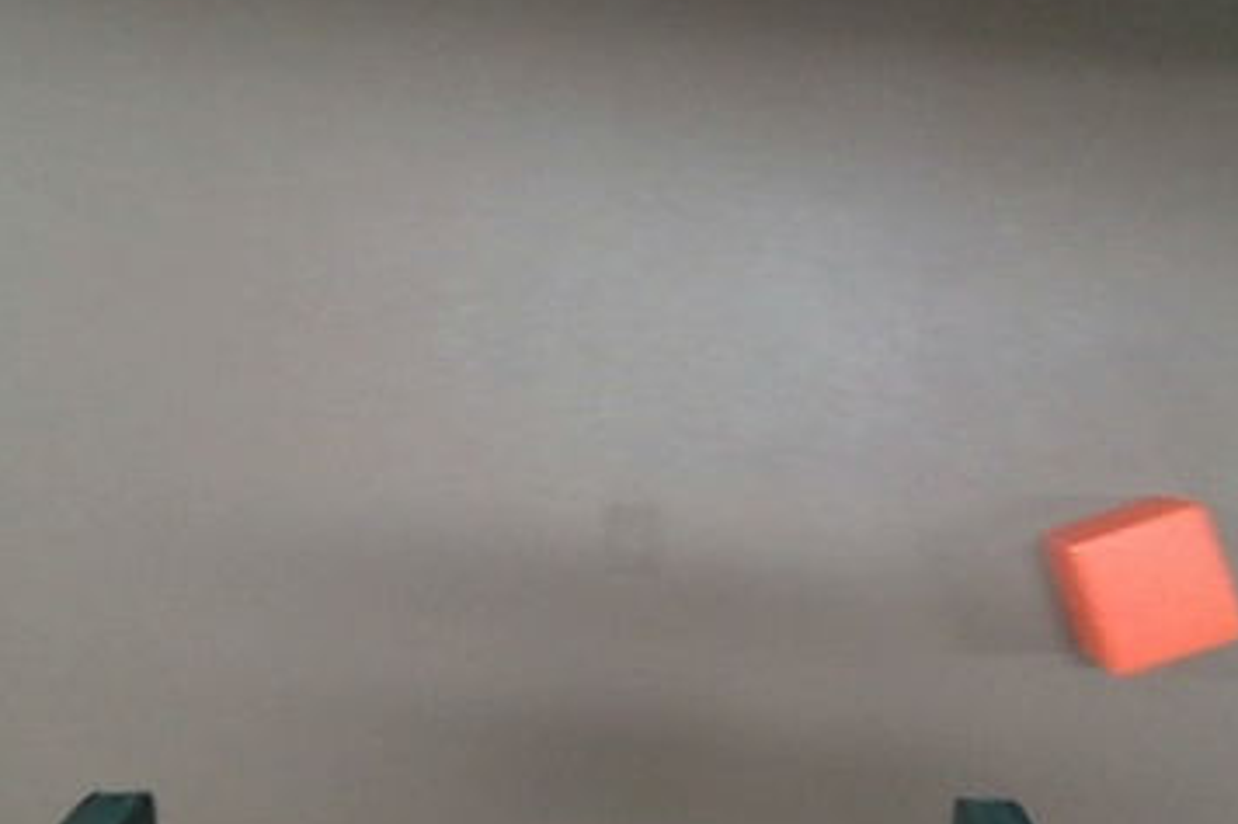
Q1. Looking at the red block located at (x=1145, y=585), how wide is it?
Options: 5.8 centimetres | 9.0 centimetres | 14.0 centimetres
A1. 5.8 centimetres

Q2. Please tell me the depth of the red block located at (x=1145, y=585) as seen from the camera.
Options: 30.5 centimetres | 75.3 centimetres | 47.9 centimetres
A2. 47.9 centimetres

